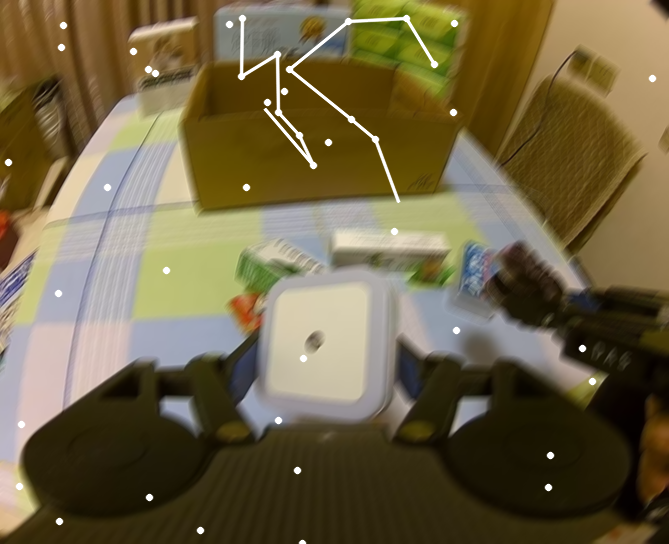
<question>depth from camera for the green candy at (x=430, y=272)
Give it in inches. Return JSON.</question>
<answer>{"result_in": 12.4}</answer>
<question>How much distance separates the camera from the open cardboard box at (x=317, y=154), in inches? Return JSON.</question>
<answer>{"result_in": 13.3}</answer>
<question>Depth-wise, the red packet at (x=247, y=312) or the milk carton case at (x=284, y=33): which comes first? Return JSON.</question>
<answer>{"result": "red packet"}</answer>
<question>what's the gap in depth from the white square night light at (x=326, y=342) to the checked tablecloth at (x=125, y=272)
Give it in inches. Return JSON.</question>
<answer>{"result_in": 7.0}</answer>
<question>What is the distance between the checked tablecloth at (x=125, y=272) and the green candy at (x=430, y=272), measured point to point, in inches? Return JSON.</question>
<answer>{"result_in": 13.2}</answer>
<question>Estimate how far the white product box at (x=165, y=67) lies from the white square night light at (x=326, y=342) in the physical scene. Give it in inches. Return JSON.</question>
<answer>{"result_in": 24.1}</answer>
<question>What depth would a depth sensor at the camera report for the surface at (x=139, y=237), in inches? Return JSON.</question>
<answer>{"result_in": 13.1}</answer>
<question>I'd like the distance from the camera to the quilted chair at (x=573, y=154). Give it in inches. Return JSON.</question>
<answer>{"result_in": 25.3}</answer>
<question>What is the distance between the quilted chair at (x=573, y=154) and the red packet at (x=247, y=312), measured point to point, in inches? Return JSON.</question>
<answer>{"result_in": 36.9}</answer>
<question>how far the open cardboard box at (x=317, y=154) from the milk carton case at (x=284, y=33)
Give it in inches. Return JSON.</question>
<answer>{"result_in": 14.7}</answer>
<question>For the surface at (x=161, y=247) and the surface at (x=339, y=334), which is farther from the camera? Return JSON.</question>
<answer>{"result": "surface at (x=161, y=247)"}</answer>
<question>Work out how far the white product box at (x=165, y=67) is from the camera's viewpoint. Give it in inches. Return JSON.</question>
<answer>{"result_in": 17.8}</answer>
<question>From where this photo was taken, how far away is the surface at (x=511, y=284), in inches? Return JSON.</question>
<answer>{"result_in": 6.9}</answer>
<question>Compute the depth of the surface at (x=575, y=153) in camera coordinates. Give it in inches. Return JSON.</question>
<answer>{"result_in": 25.0}</answer>
